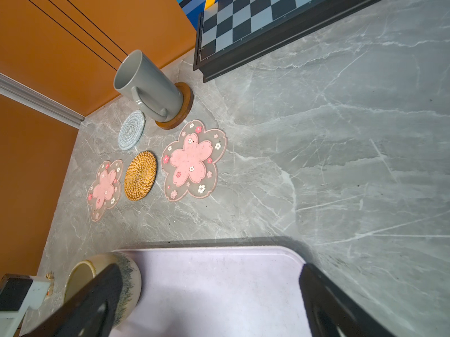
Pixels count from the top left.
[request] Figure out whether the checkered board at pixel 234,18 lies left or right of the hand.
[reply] To reach the checkered board at pixel 234,18, the hand has to go right.
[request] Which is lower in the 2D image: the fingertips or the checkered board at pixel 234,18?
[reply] The fingertips are lower in the 2D image.
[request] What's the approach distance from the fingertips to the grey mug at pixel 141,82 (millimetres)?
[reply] The fingertips would draw even with the grey mug at pixel 141,82 after a forward move of 294 mm.
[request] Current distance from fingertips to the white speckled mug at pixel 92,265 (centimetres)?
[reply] The gap between the jaw tips and the white speckled mug at pixel 92,265 is about 26.1 cm.
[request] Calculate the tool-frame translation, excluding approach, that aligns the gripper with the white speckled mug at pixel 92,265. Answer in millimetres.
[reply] To center the white speckled mug at pixel 92,265 on the tool axis, the gripper moves 171 mm to the left and 155 mm down.
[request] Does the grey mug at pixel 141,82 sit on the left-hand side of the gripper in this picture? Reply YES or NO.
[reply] YES.
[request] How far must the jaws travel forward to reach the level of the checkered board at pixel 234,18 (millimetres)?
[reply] The remaining forward travel before the fingers are even with the checkered board at pixel 234,18 is 378 mm.
